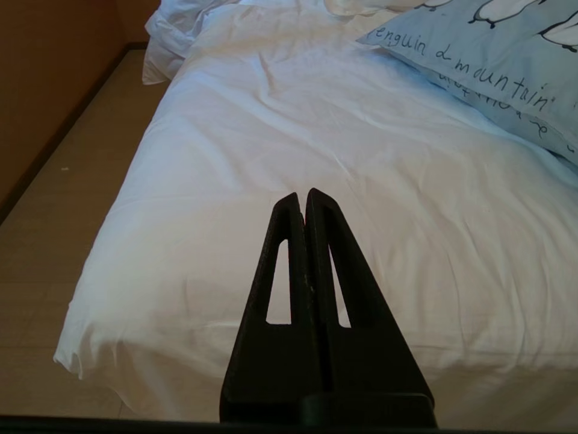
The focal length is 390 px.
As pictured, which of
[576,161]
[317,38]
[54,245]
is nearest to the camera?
[576,161]

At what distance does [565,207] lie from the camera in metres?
0.424

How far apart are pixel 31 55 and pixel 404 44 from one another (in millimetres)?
1441

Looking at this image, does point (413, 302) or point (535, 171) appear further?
point (535, 171)

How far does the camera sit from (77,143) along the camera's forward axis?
1.541m

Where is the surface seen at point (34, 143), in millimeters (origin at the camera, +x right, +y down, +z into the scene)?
(-973, -282, 1427)

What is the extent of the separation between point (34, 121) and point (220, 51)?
42.51 inches

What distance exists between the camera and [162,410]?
420 mm

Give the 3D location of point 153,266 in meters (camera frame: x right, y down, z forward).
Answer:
(-0.134, 0.049, 0.374)

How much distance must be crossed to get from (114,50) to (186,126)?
1982 millimetres

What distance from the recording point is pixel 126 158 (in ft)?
4.825

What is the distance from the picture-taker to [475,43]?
0.547 m

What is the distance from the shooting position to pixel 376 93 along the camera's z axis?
24.40 inches

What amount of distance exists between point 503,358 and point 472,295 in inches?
2.28

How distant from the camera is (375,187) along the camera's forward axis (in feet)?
1.459

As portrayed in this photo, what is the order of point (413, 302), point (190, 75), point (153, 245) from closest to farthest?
point (413, 302), point (153, 245), point (190, 75)

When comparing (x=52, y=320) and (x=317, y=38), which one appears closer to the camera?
(x=317, y=38)

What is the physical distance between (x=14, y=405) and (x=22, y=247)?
50.3cm

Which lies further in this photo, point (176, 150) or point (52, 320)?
point (52, 320)

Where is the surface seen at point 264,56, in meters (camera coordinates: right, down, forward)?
(-0.048, -0.301, 0.731)

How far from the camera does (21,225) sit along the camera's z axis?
48.18 inches

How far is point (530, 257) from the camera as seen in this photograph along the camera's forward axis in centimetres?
37.9

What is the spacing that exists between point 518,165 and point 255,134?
1.068 ft
